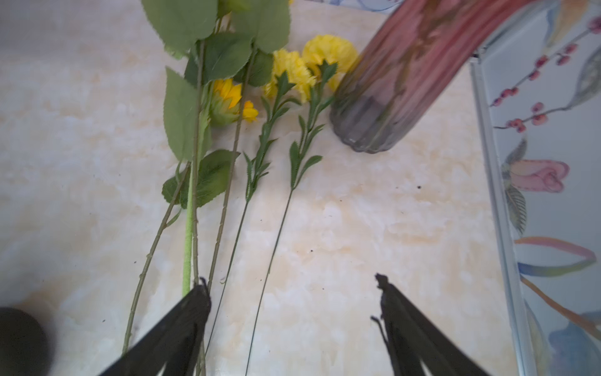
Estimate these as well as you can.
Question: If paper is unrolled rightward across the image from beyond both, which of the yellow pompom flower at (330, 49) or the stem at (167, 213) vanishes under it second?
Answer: The yellow pompom flower.

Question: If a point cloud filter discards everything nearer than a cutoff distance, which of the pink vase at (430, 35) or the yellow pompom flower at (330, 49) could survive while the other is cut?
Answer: The yellow pompom flower.

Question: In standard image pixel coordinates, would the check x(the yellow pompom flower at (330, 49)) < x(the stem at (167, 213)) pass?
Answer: No.

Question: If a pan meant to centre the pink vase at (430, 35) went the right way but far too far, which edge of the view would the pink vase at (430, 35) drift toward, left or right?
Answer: Left.

